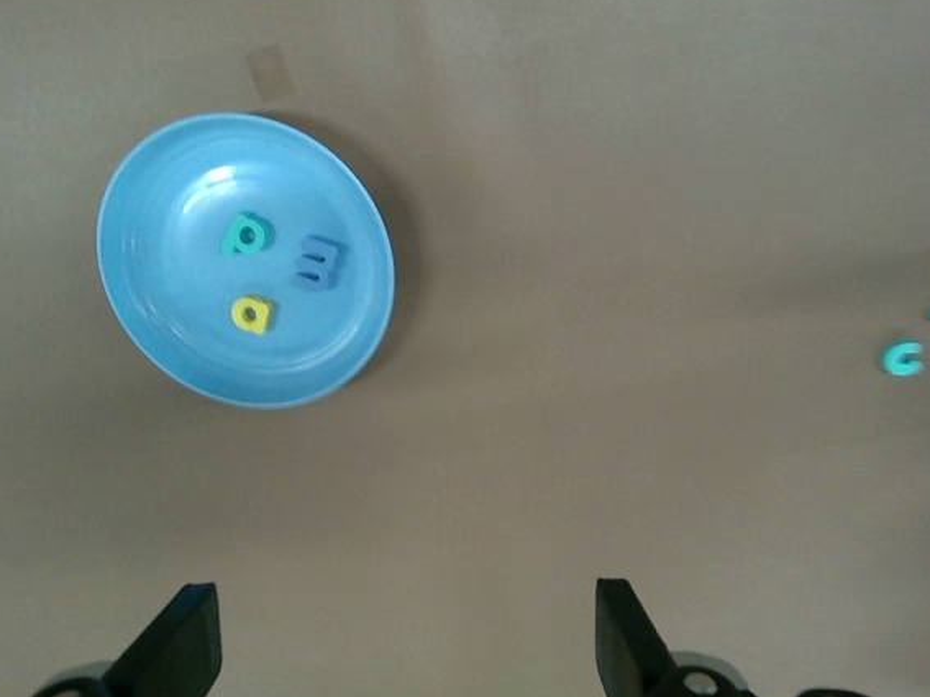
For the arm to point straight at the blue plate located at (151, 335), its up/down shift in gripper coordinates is 1.9 inches up.
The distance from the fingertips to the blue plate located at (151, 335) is 13.9 inches.
